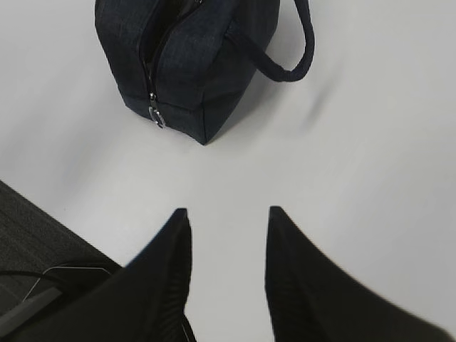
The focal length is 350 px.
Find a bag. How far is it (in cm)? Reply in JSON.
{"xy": [189, 57], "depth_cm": 31.1}
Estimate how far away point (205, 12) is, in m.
0.309
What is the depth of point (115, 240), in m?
0.429
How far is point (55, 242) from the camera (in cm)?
136.2
